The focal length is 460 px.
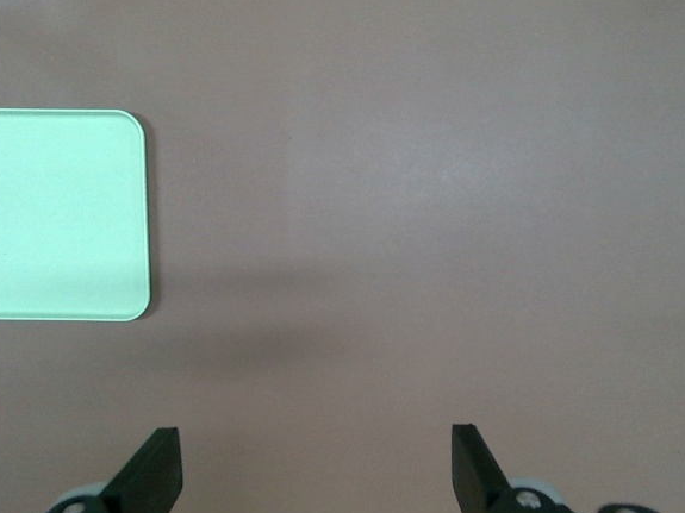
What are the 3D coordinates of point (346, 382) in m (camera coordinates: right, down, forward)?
(0.005, 0.167, 0.606)

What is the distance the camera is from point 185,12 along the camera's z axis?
56.4cm

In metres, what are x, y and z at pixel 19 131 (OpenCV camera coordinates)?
(-0.405, -0.157, 0.580)

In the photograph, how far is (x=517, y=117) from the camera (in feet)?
1.859

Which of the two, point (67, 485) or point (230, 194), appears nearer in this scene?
point (230, 194)

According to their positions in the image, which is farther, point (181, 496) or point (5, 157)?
point (181, 496)

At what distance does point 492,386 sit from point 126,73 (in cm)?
61.3

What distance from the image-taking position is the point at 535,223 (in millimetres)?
579

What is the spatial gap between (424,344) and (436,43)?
37.6 cm

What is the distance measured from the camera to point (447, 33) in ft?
1.834

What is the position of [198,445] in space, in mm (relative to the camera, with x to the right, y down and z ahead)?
(-195, 257, 619)

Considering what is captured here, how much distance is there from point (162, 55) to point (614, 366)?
699mm

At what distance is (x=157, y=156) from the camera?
58.3 centimetres

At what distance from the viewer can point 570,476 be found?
61.1 centimetres

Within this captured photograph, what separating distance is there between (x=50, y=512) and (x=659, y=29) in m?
0.716

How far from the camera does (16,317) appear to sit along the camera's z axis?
605 millimetres

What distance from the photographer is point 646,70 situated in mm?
557

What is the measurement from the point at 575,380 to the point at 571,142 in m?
0.308

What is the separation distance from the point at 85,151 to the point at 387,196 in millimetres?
385

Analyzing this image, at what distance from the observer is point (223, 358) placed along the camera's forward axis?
0.606m

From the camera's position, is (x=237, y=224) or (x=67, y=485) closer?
(x=237, y=224)
